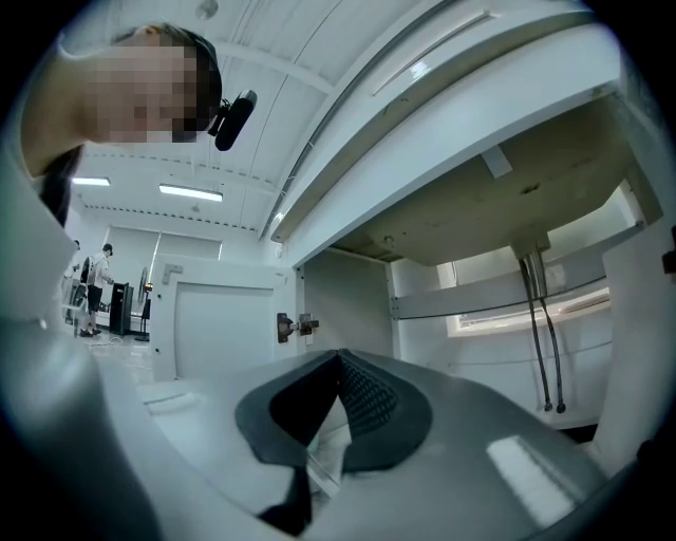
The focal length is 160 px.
(1) Which has more distance from the camera: point (463, 215) or point (417, 165)?
[1] point (463, 215) [2] point (417, 165)
Solution: 1
(2) Which has more distance from the camera: point (443, 269) or point (296, 176)?
[1] point (443, 269) [2] point (296, 176)
Solution: 2
(3) Which has more distance from the camera: point (255, 350) or point (459, 362)?
[1] point (459, 362) [2] point (255, 350)
Solution: 1
